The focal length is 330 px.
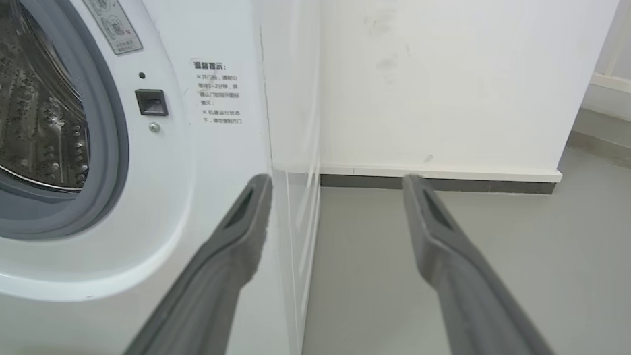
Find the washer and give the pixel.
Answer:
[290, 178]

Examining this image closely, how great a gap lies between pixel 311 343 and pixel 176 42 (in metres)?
0.56

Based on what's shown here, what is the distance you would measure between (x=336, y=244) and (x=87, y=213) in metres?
0.57

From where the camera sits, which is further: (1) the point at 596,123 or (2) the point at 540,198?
(1) the point at 596,123

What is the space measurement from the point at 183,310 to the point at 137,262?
14.69 inches

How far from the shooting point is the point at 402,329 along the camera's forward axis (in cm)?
63.1

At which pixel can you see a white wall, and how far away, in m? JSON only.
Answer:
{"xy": [441, 47], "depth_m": 0.778}

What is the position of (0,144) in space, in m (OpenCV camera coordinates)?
(-0.516, -0.053, 0.547)

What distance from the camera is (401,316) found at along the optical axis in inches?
25.70

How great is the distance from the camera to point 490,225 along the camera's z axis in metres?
0.86

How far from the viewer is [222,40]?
0.23 m

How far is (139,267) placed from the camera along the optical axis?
0.39m

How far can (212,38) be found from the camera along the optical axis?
22.8cm

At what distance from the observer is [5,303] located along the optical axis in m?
0.44

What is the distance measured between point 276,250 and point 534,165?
0.89 metres

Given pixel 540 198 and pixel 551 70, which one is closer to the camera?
pixel 551 70

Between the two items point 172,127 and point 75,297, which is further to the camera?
point 75,297

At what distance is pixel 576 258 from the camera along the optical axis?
0.75m

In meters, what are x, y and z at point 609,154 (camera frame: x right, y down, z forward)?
(1.046, -0.082, 1.103)
